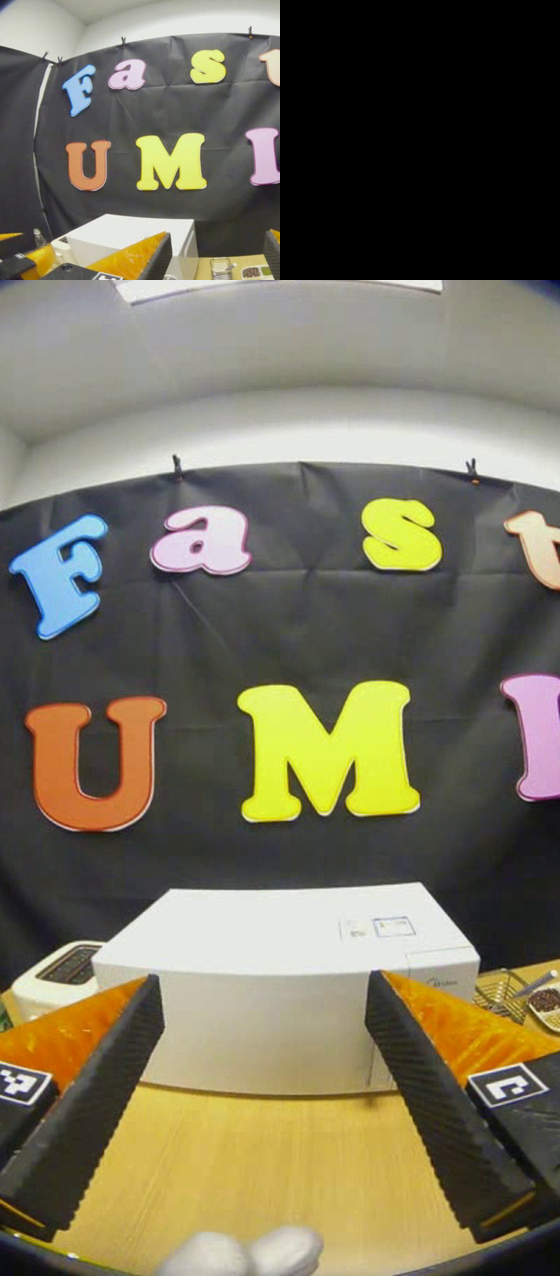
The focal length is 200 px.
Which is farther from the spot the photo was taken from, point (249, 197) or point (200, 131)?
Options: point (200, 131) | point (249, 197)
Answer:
point (200, 131)
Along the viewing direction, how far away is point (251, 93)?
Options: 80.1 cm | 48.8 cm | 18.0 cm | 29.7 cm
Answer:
80.1 cm
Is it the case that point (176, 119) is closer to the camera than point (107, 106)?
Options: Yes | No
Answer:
Yes
